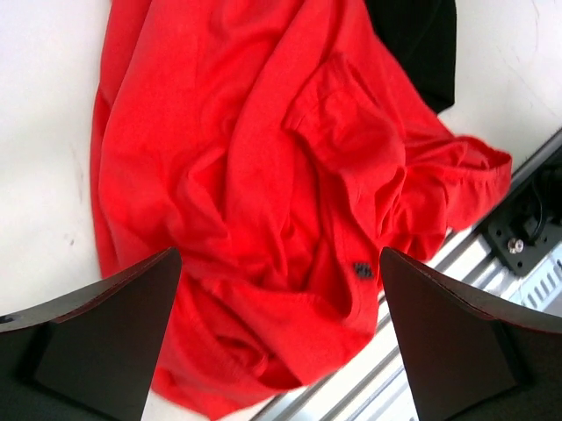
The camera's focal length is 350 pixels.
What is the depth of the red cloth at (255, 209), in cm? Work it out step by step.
Real span ≈ 33.1 cm
Edges: (93, 209), (488, 209)
Apparent span = 488 − 93 = 395 px
Distance = focal length × real span ÷ apparent span = 350 × 33.1 ÷ 395 = 29.3 cm
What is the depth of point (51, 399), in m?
0.070
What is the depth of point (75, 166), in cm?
25.7
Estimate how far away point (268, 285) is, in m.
0.261
